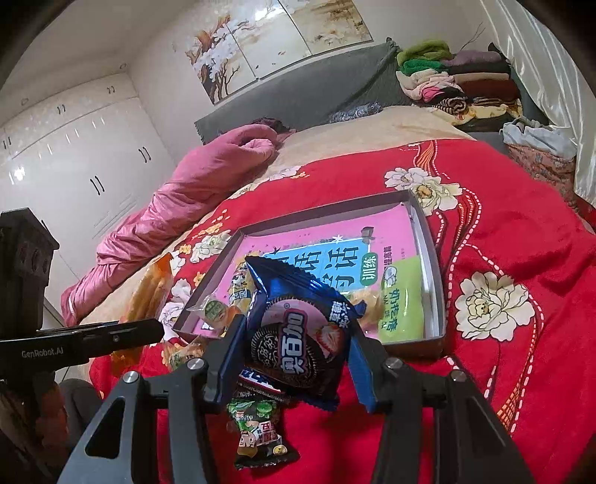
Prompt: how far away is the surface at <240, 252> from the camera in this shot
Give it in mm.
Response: About 387mm from the camera.

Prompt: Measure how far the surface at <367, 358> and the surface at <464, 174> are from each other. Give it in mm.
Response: Roughly 387mm in a straight line.

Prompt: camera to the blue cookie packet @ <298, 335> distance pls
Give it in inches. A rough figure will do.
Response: The blue cookie packet @ <298, 335> sits about 4in away.

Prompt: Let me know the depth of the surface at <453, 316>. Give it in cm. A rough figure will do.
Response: Depth: 16cm.

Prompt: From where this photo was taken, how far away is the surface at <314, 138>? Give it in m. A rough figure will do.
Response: That's 1.15m.

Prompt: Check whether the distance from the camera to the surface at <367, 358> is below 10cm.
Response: yes

